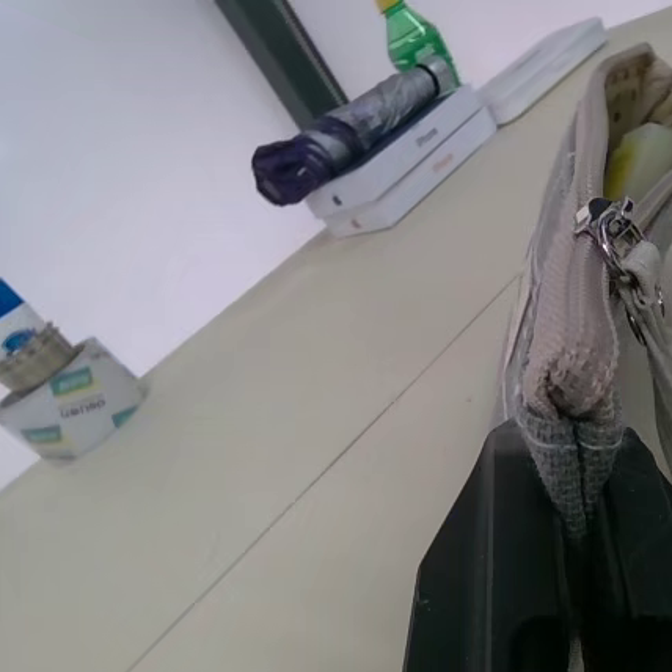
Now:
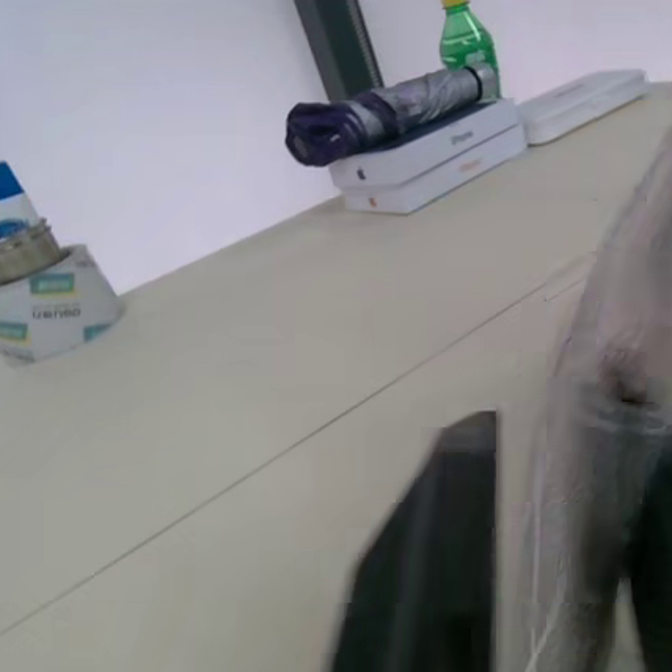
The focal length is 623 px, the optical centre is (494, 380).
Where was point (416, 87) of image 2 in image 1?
[371, 99]
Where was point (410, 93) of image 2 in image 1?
[366, 107]
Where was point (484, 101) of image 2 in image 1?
[443, 94]
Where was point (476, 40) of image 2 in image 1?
[421, 35]
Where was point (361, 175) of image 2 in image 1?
[337, 200]
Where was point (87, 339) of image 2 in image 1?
[117, 426]
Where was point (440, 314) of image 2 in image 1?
[432, 322]
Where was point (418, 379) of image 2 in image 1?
[417, 394]
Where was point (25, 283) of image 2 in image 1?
[47, 387]
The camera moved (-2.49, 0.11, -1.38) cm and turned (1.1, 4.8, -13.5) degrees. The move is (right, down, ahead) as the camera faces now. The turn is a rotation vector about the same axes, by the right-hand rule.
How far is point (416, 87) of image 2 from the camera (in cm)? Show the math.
In image 1: (371, 99)
Lens distortion: small
With the camera's turn undone = (371, 99) rotated by (-1.1, -4.8, 13.5) degrees = (386, 82)
Parallax in x = 386 - 416 = -30 px
Pixels from centre = 386 - 494 = -108 px
Depth = (focal length * move right - pixels from centre * move ahead) / parallax = (623 * (-2.49) - (-108) * (-1.38)) / (-30) = (-1551.27 - 149.04) / (-30) = -1700.31 / (-30) = 56.7 cm
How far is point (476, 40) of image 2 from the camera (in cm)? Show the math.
In image 1: (421, 35)
Lens distortion: small
With the camera's turn undone = (421, 35) rotated by (-1.1, -4.8, 13.5) degrees = (451, 34)
Parallax in x = 451 - 476 = -25 px
Pixels from centre = 451 - 494 = -43 px
Depth = (focal length * move right - pixels from centre * move ahead) / parallax = (623 * (-2.49) - (-43) * (-1.38)) / (-25) = (-1551.27 - 59.34) / (-25) = -1610.61 / (-25) = 64.4 cm
